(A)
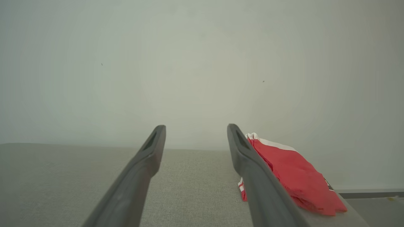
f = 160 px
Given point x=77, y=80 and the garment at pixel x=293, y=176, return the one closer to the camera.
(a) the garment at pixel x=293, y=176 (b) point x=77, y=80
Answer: a
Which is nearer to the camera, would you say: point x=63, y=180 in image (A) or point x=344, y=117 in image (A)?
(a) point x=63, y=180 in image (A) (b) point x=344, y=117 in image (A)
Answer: a
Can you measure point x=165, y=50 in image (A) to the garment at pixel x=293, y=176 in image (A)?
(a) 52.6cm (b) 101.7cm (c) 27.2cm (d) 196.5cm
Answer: a
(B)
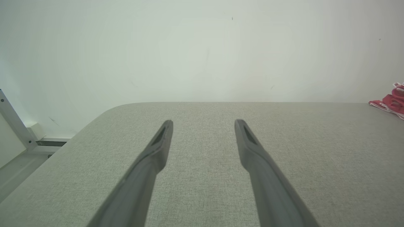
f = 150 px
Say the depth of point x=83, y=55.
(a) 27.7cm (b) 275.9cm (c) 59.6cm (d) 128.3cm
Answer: c
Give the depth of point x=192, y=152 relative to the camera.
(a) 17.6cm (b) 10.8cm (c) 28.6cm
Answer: c
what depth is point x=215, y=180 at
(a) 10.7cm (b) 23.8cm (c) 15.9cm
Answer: b
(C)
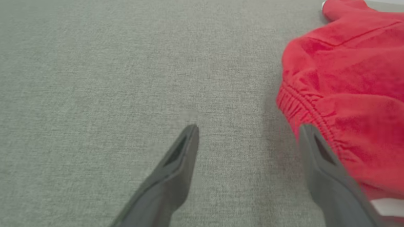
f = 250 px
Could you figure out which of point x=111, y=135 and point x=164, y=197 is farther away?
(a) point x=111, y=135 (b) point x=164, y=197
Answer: a
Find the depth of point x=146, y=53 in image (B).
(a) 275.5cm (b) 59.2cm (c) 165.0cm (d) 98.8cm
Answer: b
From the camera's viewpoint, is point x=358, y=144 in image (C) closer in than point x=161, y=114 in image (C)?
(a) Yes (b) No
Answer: a
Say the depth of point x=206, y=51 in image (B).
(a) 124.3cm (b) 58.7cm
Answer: b
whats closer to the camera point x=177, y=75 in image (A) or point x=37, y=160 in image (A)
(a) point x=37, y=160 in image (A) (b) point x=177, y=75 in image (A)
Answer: a
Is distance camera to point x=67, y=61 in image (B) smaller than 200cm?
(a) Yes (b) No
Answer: a
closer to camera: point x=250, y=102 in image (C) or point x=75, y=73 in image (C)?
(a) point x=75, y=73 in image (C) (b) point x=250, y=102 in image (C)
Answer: b
